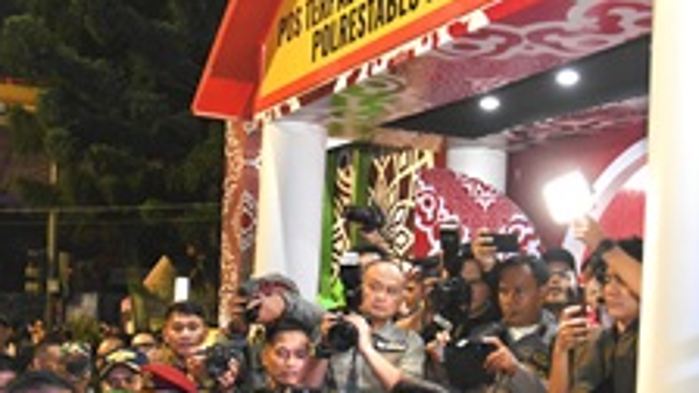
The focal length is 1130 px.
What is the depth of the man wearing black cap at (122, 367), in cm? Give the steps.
Opposite edges: (100, 369), (141, 369)
Physical size ≈ 23.0 cm
Size in pixels = 141 - 100 = 41 px
Distance from the camera = focal length × physical size / size in pixels = 1130 × 23.0 / 41 = 633.9 cm
